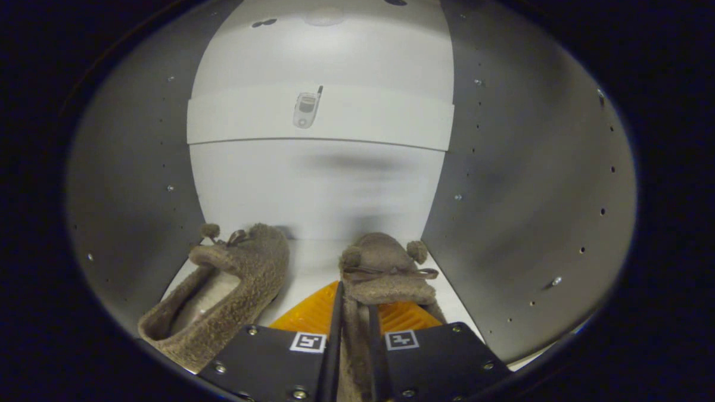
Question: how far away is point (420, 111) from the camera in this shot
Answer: approx. 195mm

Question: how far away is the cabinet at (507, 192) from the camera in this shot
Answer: approx. 123mm

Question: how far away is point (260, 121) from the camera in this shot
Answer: approx. 182mm

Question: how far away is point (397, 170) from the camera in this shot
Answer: approx. 228mm

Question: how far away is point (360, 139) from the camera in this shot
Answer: approx. 206mm

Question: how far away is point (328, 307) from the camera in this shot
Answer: approx. 100mm

